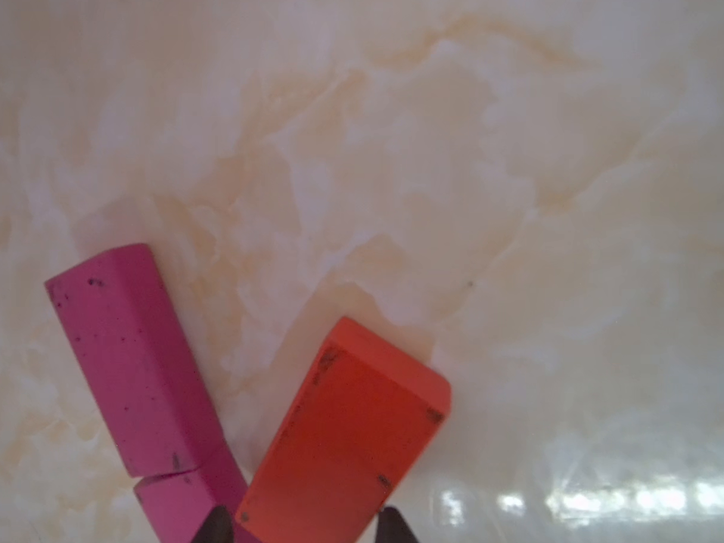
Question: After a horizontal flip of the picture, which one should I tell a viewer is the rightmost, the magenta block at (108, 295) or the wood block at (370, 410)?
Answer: The magenta block.

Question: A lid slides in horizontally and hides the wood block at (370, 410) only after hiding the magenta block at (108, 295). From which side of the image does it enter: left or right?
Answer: Left.

